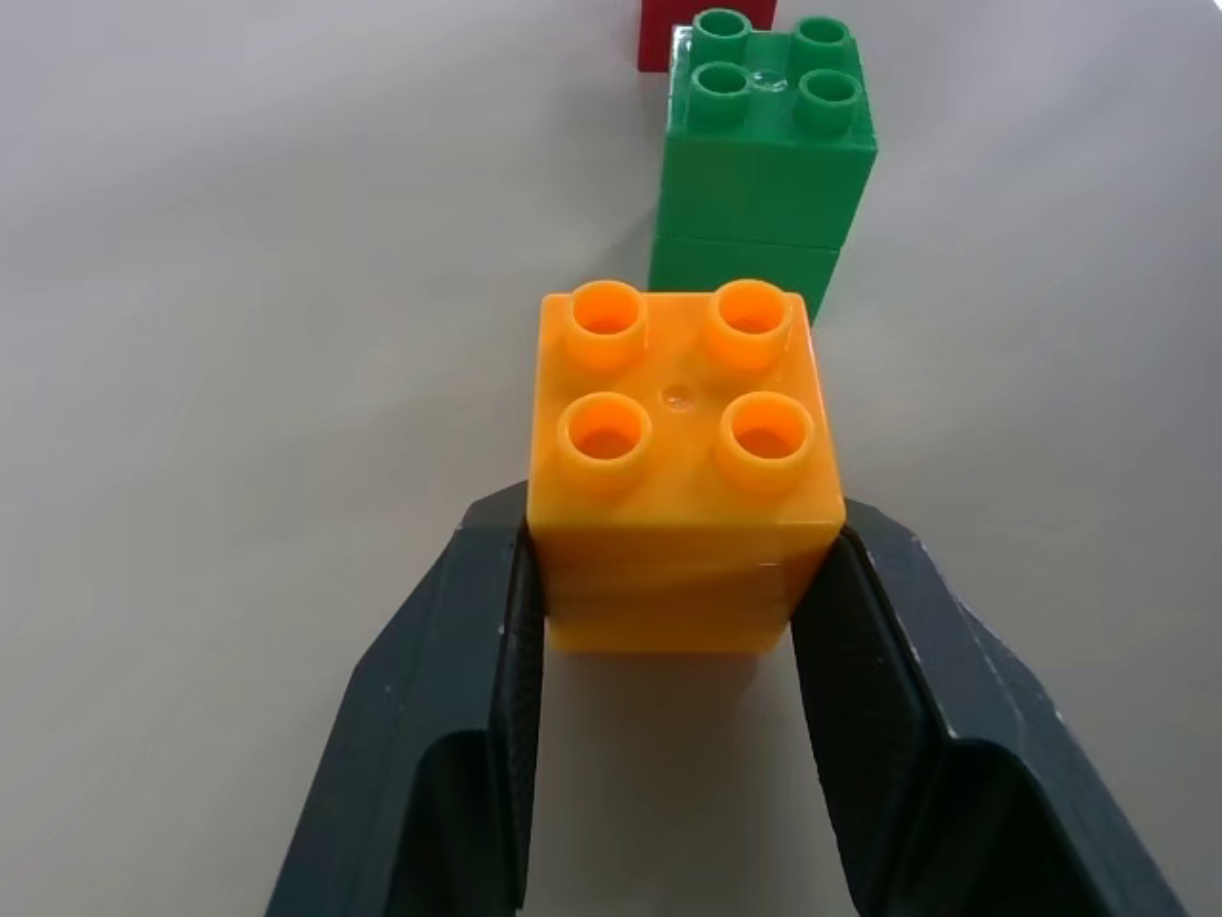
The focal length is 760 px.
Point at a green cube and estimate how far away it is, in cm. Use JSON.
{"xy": [764, 155], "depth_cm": 11.1}
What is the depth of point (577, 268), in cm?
14.6
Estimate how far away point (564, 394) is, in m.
0.09
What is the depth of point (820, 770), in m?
0.08
